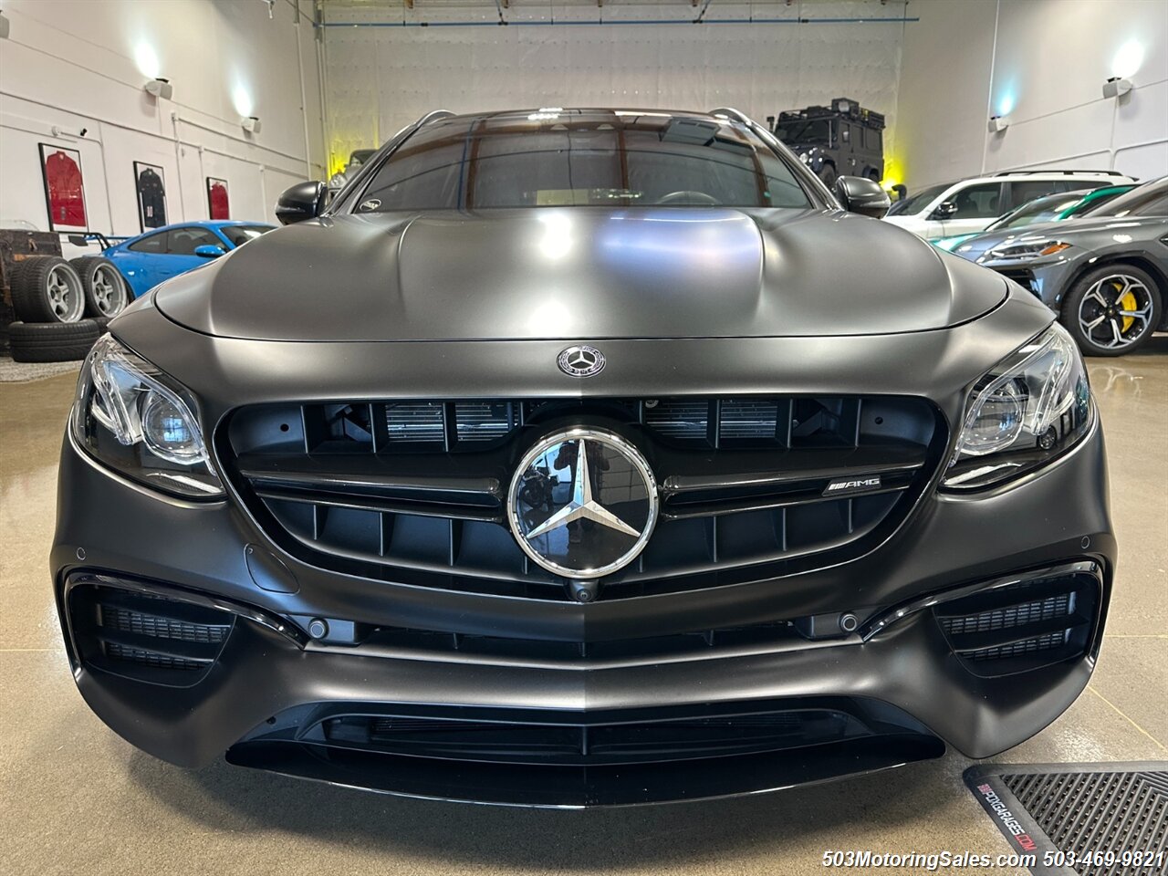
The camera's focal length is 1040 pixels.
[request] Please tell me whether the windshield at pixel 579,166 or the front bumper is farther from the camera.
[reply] The windshield.
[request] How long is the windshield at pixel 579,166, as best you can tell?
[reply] 1.27 metres.
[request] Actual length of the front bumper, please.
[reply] 1.74 metres.
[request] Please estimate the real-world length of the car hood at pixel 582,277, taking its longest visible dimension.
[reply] 1.63 metres.
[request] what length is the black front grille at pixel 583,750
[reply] 1.23 metres.
